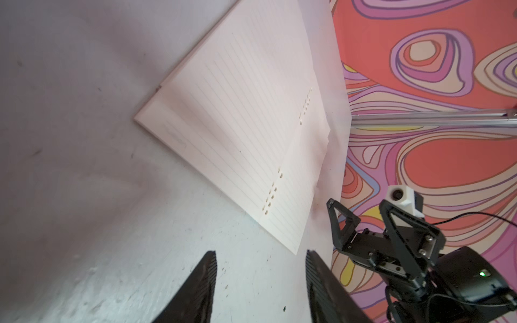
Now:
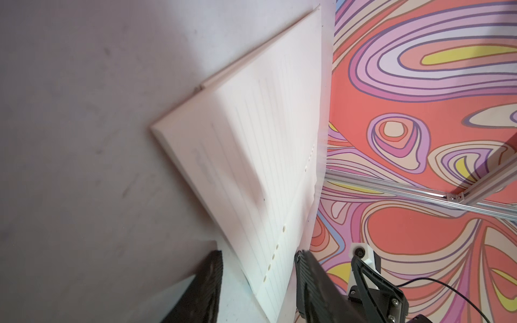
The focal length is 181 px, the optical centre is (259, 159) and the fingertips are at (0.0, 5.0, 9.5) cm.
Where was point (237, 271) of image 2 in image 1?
[235, 205]
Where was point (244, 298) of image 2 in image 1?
[250, 224]
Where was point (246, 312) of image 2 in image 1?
[257, 235]
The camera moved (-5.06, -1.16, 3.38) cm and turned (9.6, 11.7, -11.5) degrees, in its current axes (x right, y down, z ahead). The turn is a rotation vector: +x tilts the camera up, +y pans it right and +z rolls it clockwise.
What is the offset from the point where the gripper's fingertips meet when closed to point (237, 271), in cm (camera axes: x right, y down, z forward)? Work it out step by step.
Match in image 1: (235, 205)
Lens distortion: small
Corrected for the turn = (235, 205) rotated by (-9.6, -11.7, 11.5) degrees = (180, 232)
Disparity in x = 180 - 237 = -57 px
Pixels from centre = 180 - 259 = -79 px
Depth = (focal length * move right - pixels from centre * move ahead) / disparity = (181 * (-5.06) - (-79) * 3.38) / (-57) = (-915.86 - (-267.02)) / (-57) = -648.84 / (-57) = 11.4 cm
Right of the camera: about -1.4 cm
Down from the camera: about 6.7 cm
From the fingertips = (right, down, depth) - fingertips = (-1.4, 6.7, 11.4) - (0.0, 5.0, 9.5) = (-1.4, 1.7, 1.9) cm
If I closed now, would that point be between the fingertips? no
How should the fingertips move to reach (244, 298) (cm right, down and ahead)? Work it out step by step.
Match in image 1: (250, 224)
Lens distortion: small
Corrected for the turn = (250, 224) rotated by (-9.6, -11.7, 11.5) degrees = (192, 257)
Disparity in x = 192 - 244 = -52 px
Pixels from centre = 192 - 259 = -67 px
Depth = (focal length * move right - pixels from centre * move ahead) / disparity = (181 * (-5.06) - (-67) * 3.38) / (-52) = (-915.86 - (-226.46)) / (-52) = -689.4 / (-52) = 13.3 cm
Right of the camera: about -1.1 cm
Down from the camera: about 9.6 cm
From the fingertips = (right, down, depth) - fingertips = (-1.1, 9.6, 13.3) - (0.0, 5.0, 9.5) = (-1.1, 4.6, 3.8) cm
If I closed now, would that point be between the fingertips? no
